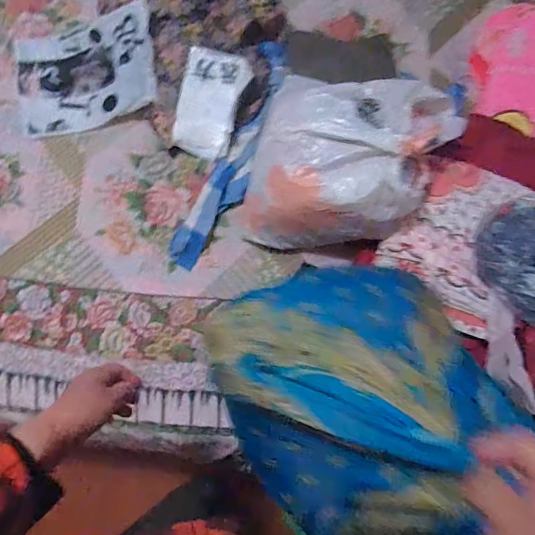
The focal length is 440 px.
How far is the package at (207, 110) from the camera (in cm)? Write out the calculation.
Edges: (225, 52), (198, 157)
Real span ≈ 22.9 cm
Apparent span = sqrt((225 - 198)^2 + (157 - 52)^2) = 108 px
Distance = focal length * real span / apparent span = 440 * 22.9 / 108 = 93.3 cm
